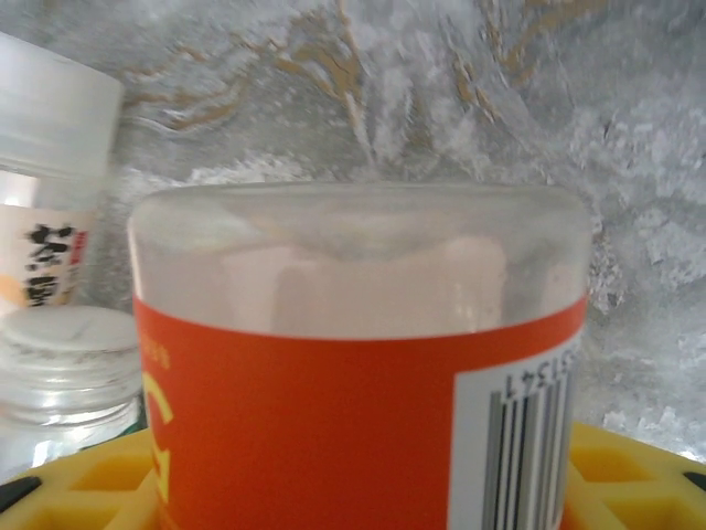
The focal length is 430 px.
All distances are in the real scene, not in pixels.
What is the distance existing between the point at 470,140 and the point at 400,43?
0.034m

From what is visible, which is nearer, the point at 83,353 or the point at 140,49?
the point at 83,353

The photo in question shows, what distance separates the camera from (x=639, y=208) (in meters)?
0.104

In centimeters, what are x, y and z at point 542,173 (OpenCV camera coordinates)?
(4.8, -2.4, 11.1)

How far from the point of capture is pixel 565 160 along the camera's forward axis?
0.356 ft

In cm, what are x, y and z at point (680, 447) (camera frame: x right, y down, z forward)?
(5.3, 3.0, 7.0)

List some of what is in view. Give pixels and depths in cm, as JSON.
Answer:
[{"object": "orange label", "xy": [353, 366], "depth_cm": 4.9}, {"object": "white-capped bottle", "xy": [50, 120], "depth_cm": 12.6}]

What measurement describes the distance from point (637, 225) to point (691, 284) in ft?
0.059

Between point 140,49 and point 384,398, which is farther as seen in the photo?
point 140,49

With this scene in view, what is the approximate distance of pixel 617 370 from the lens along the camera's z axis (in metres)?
0.107

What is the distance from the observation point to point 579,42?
106 millimetres

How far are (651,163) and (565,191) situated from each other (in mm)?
20

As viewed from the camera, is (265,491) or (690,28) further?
(690,28)

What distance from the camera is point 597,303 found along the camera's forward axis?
10.8 cm

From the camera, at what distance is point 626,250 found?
0.105 metres

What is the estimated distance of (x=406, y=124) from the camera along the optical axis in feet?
0.399

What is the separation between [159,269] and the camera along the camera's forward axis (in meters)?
0.055

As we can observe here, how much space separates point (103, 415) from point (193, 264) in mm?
104
